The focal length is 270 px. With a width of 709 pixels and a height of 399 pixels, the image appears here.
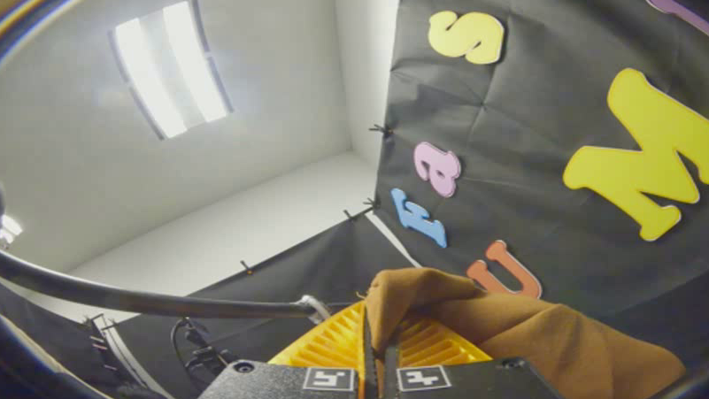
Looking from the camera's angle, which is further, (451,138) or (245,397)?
(451,138)

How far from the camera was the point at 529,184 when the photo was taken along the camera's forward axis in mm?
530

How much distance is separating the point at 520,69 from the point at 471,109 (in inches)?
7.86

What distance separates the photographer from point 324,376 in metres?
0.06

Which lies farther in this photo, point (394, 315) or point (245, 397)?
point (394, 315)

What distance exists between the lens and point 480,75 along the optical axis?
49.2 centimetres

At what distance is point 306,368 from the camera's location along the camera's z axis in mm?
67

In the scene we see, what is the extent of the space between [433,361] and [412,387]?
0.03 metres

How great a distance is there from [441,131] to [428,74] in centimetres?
19.0

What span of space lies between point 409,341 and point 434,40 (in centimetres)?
70.7

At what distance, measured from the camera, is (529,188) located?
0.53 metres

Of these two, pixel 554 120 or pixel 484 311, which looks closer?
pixel 484 311

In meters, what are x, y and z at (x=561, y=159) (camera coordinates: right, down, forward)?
(0.429, -0.108, 0.426)

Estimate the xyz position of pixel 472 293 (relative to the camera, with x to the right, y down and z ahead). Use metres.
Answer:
(0.065, 0.059, 0.131)

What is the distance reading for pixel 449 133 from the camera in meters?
0.68

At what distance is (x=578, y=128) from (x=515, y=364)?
523mm

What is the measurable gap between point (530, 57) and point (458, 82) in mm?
227

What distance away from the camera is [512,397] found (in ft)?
0.13

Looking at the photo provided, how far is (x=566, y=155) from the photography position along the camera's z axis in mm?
407

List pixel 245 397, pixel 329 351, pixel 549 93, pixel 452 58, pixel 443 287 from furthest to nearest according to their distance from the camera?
pixel 452 58 > pixel 549 93 > pixel 443 287 > pixel 329 351 > pixel 245 397

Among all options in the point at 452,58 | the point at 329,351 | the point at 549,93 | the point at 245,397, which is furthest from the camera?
the point at 452,58

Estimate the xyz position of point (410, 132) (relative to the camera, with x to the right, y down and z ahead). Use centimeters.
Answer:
(17.2, -24.3, 81.2)

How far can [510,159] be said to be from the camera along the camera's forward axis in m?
0.55
